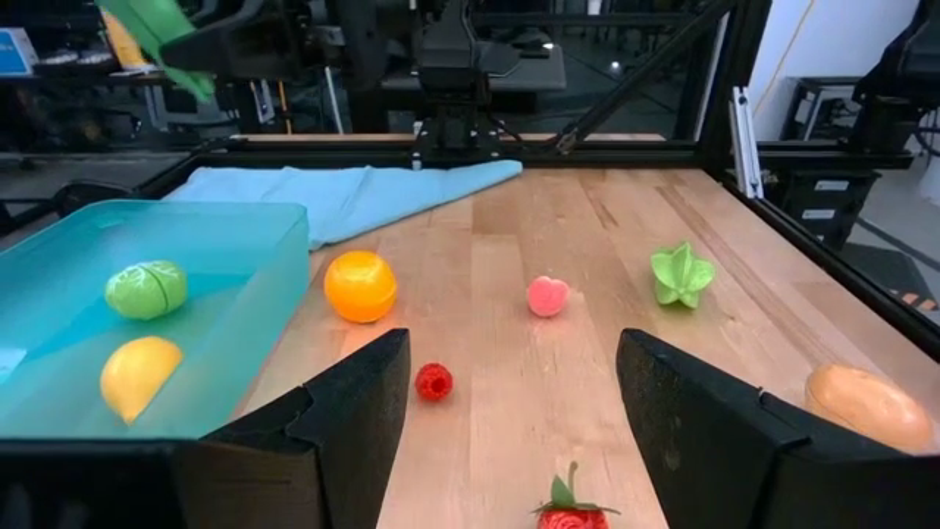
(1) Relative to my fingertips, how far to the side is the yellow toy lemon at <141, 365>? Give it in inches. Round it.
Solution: 8 inches left
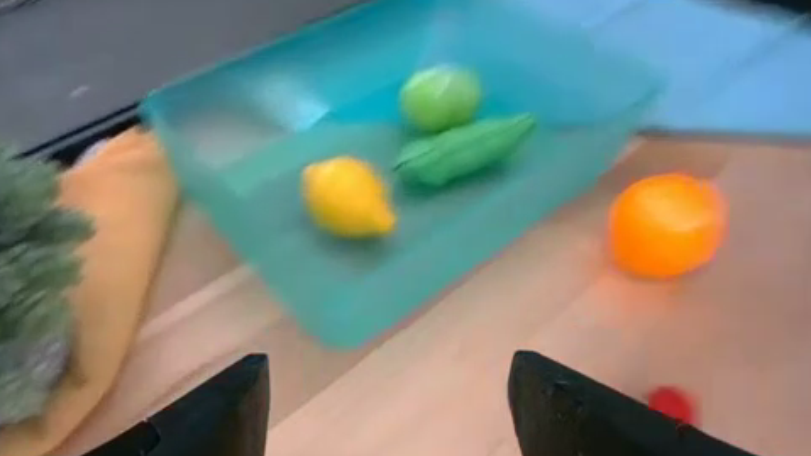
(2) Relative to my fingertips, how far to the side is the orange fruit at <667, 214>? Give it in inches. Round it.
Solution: 7 inches right
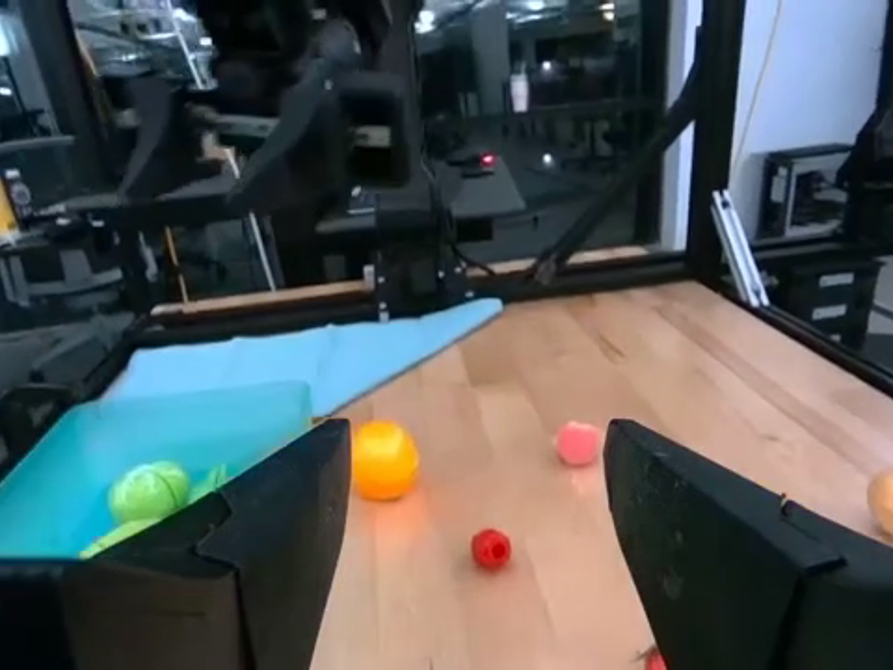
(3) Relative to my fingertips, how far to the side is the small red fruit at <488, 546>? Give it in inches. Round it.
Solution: 1 inch right
